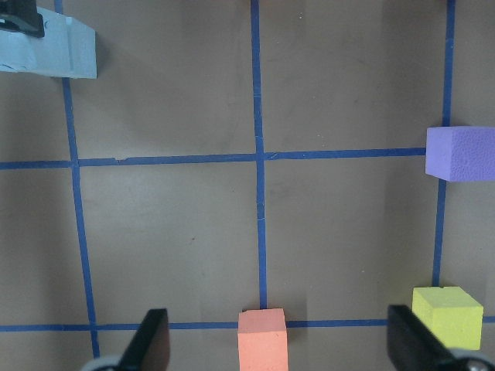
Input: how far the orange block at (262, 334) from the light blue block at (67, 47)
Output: 402mm
